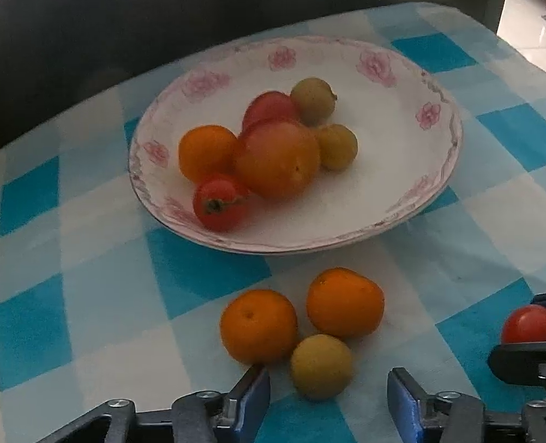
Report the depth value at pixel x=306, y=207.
Roughly 21.1 cm from the viewpoint.
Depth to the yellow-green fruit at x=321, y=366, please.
Maybe 14.8 cm.
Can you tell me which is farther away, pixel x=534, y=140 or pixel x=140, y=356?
Pixel x=534, y=140 is the farther one.
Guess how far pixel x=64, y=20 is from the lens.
25.1 cm.
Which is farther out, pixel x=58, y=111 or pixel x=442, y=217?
The farther one is pixel x=58, y=111.
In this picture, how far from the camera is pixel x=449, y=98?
21.4 cm or so.
